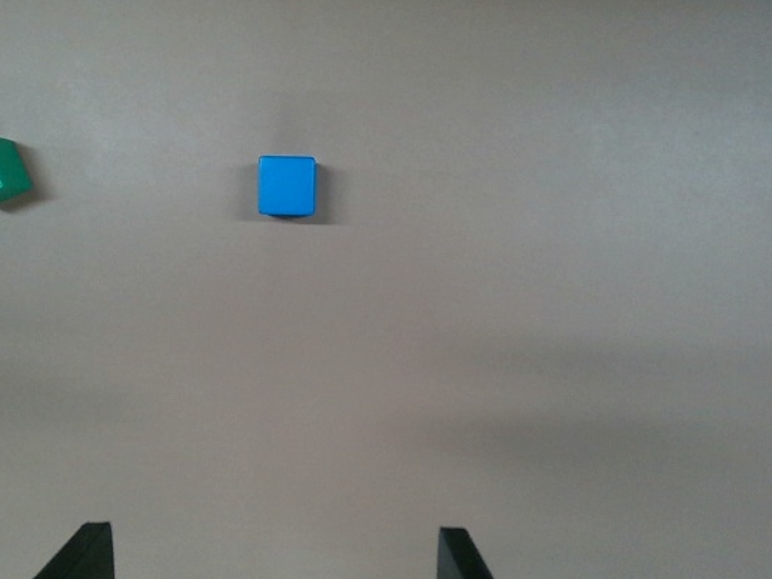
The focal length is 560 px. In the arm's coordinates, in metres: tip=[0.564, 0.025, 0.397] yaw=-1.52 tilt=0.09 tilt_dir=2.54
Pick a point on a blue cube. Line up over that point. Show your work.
Blue cube: pixel (288, 177)
Spot straight below the gripper: (326, 321)
Offset right in the image ≈ -0.030 m
Offset up in the image ≈ 0.136 m
Image right, in the arm's axes = (cos(yaw), sin(yaw)) = (cos(-1.52), sin(-1.52)) = (0.051, -0.999)
Image up, in the arm's axes = (-sin(yaw), cos(yaw)) = (0.999, 0.051)
Move = offset right · image right + offset up · image up = -0.030 · (0.051, -0.999) + 0.136 · (0.999, 0.051) = (0.134, 0.037) m
Goal = tip + move = (0.564, 0.025) + (0.134, 0.037) = (0.698, 0.062) m
Length of the move = √(0.134² + 0.037²) = 0.139 m
Lined up to begin with (within 0.02 m)? 0.139 ≥ 0.02, so no
